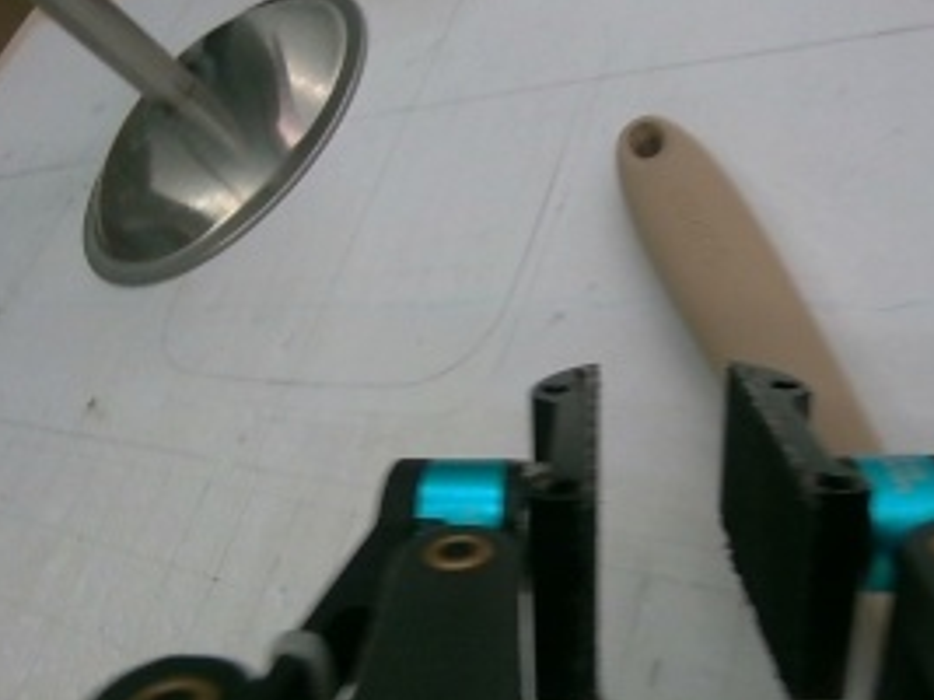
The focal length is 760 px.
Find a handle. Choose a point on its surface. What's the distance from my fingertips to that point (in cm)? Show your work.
Where the fingertips would meet: pixel (645, 445), depth ≈ 11.2 cm
Handle: pixel (704, 239), depth ≈ 15.6 cm
Ahead = object depth - fingertip depth = 15.6 - 11.2 = 4.4 cm
Right of the fingertips ≈ 1.6 cm
Down from the fingertips ≈ -3.9 cm
Distance = sqrt(ahead^2 + right^2 + down^2) = sqrt(4.4^2 + 1.6^2 + (-3.9)^2) = 6.1 cm
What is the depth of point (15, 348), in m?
0.30
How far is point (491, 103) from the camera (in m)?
0.23
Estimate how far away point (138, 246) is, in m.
0.28
